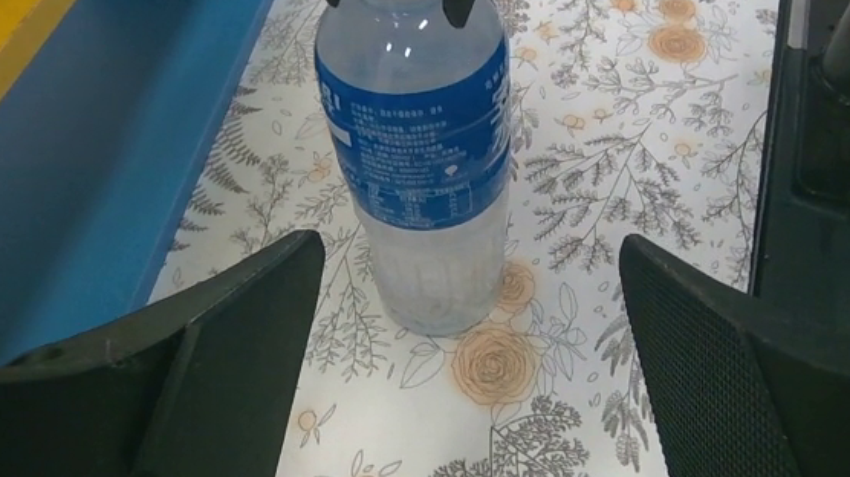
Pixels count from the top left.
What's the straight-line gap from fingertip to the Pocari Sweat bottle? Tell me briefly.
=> It's 4.8 centimeters.
